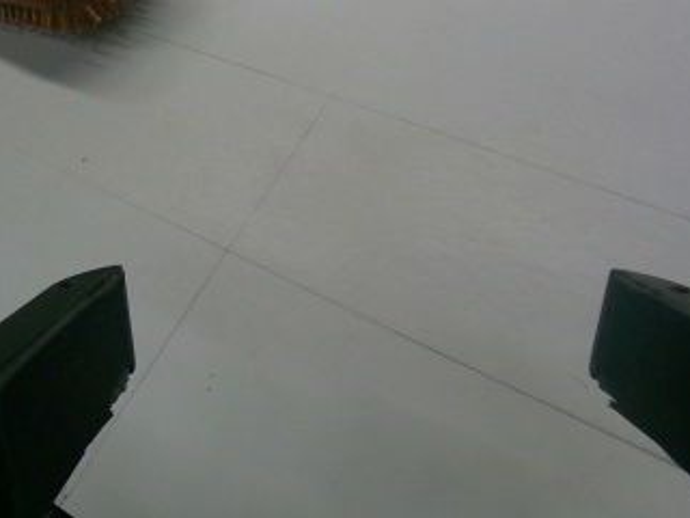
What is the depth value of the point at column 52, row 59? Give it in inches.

Around 10 inches.

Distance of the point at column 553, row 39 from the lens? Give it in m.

Roughly 0.24 metres from the viewpoint.

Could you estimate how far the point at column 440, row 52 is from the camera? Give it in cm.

Close to 24 centimetres.

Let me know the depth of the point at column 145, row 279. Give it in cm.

Looks like 19 centimetres.

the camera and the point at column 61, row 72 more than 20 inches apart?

No

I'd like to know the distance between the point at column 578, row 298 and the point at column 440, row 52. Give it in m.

Straight line: 0.14 metres.

